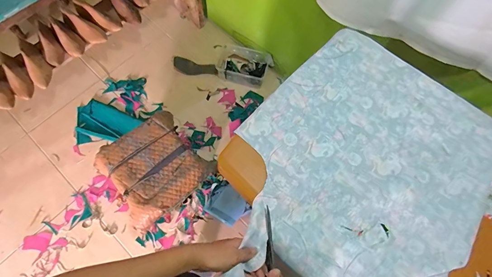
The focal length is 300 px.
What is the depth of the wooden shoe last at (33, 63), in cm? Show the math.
Endpoints: (18, 38), (48, 85)
True size ≈ 22.6 cm
Apparent size = √((48 − 18)² + (85 − 38)²) = 56 px
Distance from the camera = focal length × true size ÷ apparent size = 300 × 22.6 ÷ 56 = 121.1 cm
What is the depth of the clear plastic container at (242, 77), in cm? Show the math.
Endpoints: (215, 47), (273, 61)
True size ≈ 29.9 cm
Apparent size = √((273 − 215)² + (61 − 47)²) = 60 px
Distance from the camera = focal length × true size ÷ apparent size = 300 × 29.9 ÷ 60 = 149.5 cm
